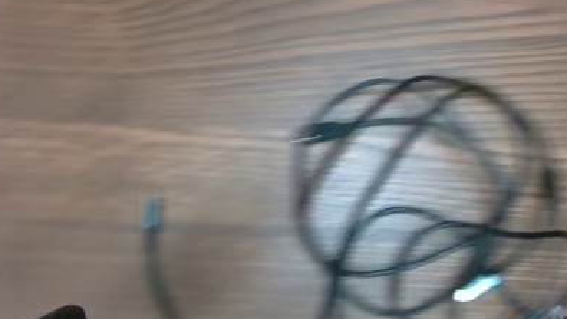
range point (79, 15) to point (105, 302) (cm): 22.0
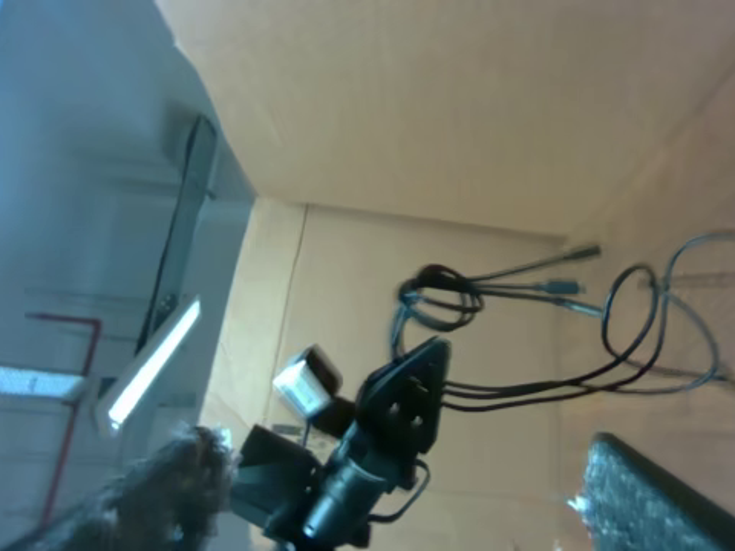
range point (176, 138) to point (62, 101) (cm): 89.6
